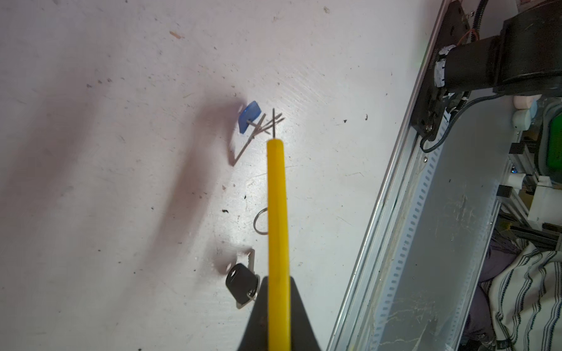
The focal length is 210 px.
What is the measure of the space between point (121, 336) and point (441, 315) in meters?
0.629

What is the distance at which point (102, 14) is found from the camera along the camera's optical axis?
0.126 meters

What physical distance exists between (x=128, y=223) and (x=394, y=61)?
13.42 inches

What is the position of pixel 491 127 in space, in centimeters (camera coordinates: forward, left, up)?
(48.8, -48.4, 10.5)

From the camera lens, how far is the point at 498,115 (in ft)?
1.656

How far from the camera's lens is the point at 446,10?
32.6 cm

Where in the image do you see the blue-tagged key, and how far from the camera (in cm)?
(248,117), 18.2 cm

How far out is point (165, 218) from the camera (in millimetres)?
163

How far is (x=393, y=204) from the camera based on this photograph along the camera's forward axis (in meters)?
0.330

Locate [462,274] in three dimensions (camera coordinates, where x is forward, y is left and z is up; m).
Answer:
(0.536, -0.453, -0.232)

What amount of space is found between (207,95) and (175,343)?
0.199m

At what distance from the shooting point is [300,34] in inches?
7.89

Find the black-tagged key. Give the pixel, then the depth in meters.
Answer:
[240,283], 0.186 meters

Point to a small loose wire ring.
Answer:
(260,221)

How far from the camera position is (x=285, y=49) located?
194 mm

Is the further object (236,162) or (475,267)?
(475,267)

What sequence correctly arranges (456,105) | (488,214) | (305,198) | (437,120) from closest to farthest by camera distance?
(305,198)
(437,120)
(456,105)
(488,214)

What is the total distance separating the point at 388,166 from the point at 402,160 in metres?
0.034

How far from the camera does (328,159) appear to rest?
0.245 metres

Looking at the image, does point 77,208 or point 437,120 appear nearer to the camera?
point 77,208
